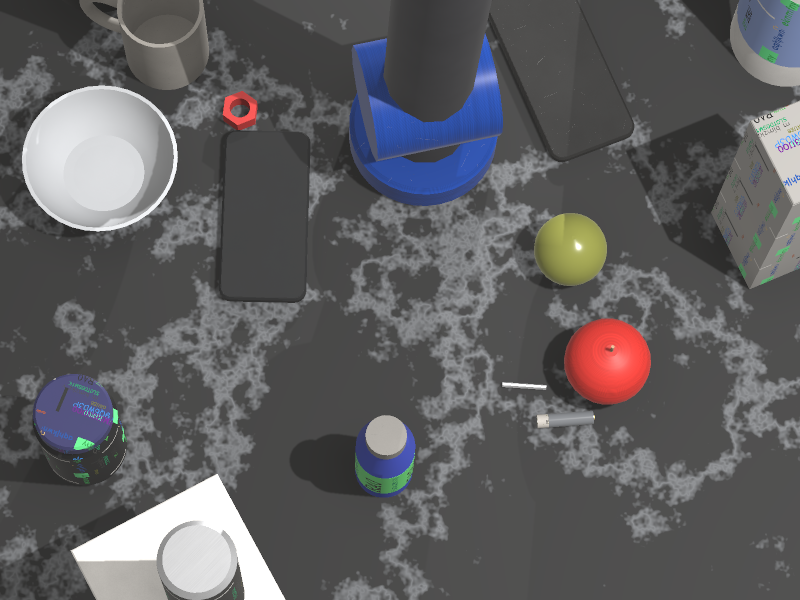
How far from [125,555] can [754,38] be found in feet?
2.108

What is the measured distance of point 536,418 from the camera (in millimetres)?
1932

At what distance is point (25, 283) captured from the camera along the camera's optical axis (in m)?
1.963

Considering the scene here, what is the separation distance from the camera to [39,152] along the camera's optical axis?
6.467ft

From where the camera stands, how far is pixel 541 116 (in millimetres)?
2005

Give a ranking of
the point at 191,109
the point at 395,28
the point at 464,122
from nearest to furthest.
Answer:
1. the point at 395,28
2. the point at 464,122
3. the point at 191,109

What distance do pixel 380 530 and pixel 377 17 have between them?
1.391ft

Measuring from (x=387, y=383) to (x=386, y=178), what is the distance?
16.0 centimetres

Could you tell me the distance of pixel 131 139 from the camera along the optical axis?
6.540 feet

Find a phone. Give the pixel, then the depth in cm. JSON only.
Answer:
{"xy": [265, 216], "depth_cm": 197.5}

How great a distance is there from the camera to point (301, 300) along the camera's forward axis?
196.4 cm

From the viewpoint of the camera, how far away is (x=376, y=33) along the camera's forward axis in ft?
6.667

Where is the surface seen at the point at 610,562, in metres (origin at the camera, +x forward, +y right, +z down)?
(1.907, 0.160, 0.200)

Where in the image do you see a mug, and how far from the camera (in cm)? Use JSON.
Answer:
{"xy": [159, 38], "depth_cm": 202.2}

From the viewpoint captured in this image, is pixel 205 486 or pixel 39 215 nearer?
pixel 205 486

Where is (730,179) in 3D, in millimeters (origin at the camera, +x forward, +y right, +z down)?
(1905, 251, -92)

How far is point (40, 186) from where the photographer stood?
196.2cm

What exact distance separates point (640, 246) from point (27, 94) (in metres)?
0.504

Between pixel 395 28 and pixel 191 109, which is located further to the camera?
pixel 191 109
